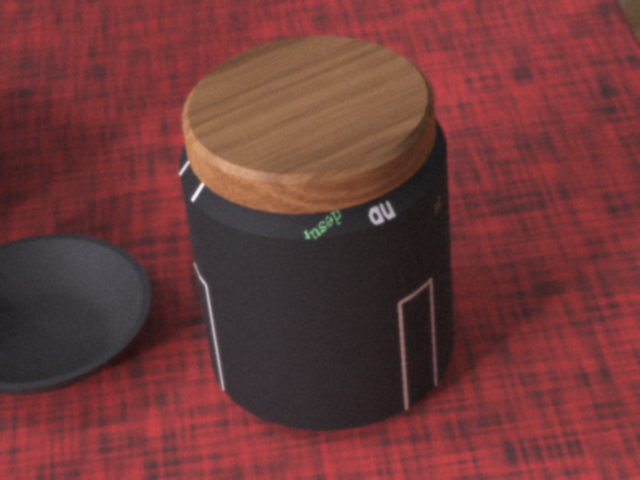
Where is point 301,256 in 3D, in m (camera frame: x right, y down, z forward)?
(-0.006, 0.005, 0.490)

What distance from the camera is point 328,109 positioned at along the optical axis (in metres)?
0.502

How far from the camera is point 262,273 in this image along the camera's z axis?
49.9 cm

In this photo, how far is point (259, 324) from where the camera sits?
20.24 inches

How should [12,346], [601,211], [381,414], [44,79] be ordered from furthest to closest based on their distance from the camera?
1. [44,79]
2. [601,211]
3. [12,346]
4. [381,414]

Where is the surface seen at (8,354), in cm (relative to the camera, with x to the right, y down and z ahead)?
(-11.1, 4.1, 58.2)

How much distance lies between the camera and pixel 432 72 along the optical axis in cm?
70.5

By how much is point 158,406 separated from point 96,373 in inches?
0.95

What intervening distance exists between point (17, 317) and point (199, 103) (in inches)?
5.27

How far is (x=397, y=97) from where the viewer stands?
504mm

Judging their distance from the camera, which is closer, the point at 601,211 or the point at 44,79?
the point at 601,211

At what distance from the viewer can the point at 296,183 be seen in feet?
1.566

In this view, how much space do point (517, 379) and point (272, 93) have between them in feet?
0.435

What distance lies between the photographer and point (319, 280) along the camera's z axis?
1.628 ft

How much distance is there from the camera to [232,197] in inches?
19.29

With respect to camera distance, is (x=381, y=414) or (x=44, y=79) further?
(x=44, y=79)

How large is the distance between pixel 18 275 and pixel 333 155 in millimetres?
173

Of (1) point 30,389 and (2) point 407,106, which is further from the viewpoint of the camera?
(1) point 30,389

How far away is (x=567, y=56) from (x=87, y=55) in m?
0.214

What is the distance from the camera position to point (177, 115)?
0.696 m

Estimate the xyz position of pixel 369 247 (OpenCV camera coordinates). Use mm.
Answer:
(15, 2, 492)

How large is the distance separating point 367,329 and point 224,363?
5.7 centimetres

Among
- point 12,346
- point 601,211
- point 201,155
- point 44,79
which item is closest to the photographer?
point 201,155
